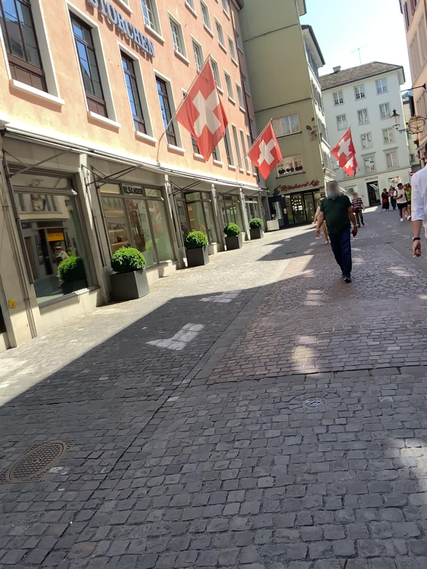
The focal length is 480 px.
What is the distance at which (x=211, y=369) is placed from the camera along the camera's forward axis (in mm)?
4441

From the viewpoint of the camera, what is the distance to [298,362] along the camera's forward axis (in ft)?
13.6

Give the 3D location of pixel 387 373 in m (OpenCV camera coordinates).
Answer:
(1.28, 0.67, 3.52)

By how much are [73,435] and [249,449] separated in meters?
1.40

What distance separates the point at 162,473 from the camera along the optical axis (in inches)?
106

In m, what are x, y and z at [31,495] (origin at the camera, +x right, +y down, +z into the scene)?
(-1.06, 1.23, 2.74)

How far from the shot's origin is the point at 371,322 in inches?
191

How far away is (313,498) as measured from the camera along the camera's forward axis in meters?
2.19

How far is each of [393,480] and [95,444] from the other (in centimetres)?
195

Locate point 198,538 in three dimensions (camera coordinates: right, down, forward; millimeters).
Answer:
(-72, 1116, 2080)

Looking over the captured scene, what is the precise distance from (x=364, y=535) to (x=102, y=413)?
2406 mm

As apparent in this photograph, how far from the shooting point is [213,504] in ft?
7.56

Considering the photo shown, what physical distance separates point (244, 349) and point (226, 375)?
0.75 metres

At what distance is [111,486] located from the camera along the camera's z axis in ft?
8.75

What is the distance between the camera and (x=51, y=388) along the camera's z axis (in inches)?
181

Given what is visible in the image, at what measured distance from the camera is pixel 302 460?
2533mm
